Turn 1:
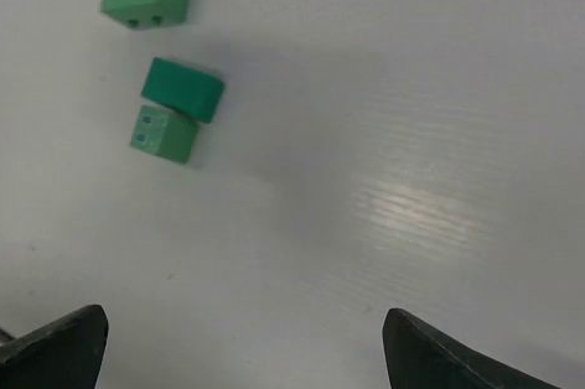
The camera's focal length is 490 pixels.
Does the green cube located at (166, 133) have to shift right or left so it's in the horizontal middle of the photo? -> right
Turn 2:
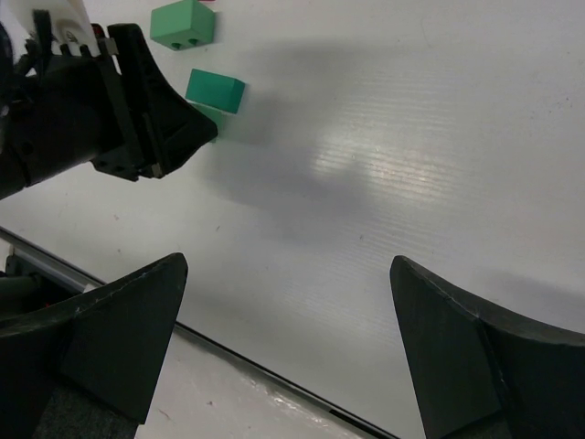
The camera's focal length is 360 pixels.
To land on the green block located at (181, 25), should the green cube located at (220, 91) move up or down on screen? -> up
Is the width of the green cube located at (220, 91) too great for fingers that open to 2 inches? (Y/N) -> N.
